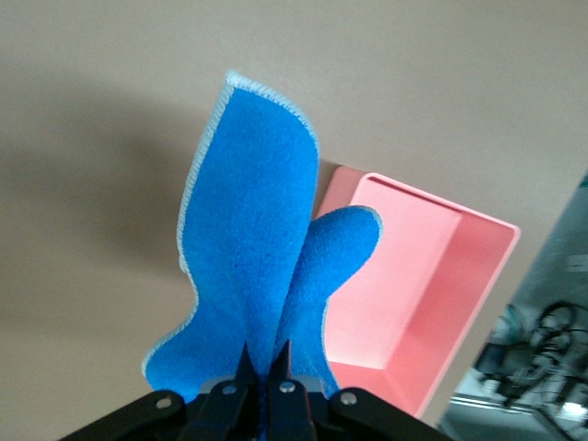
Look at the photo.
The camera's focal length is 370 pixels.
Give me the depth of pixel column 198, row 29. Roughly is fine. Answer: approx. 40 cm
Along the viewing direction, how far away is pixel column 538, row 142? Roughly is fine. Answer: approx. 56 cm
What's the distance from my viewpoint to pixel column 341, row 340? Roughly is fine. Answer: approx. 59 cm
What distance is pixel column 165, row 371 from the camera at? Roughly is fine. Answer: approx. 18 cm
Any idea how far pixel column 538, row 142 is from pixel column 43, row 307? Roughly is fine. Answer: approx. 73 cm
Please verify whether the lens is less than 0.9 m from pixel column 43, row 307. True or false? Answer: true
